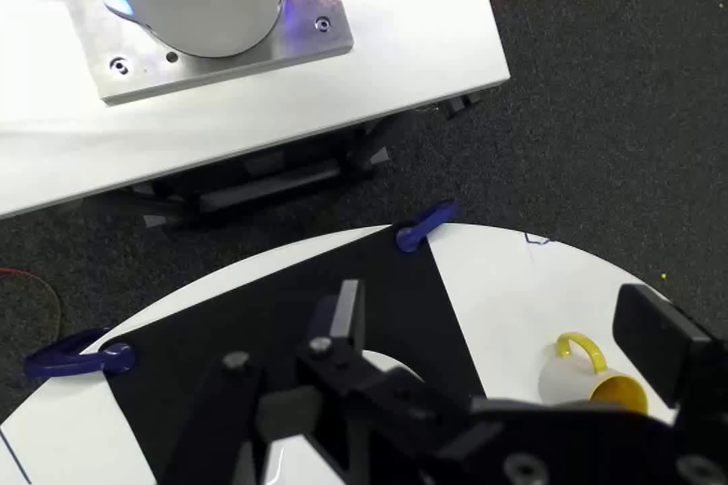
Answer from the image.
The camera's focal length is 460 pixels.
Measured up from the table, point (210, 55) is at 2.6 centimeters.
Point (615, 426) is 45.1 centimeters above the table.
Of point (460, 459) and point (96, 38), point (96, 38) is lower.
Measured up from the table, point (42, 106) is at 0.0 centimeters.
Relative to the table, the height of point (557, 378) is 3.7 centimeters.
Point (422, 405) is 43.6 centimeters above the table.
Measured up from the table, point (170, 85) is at 1.9 centimeters.
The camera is 52.1 centimeters above the table.
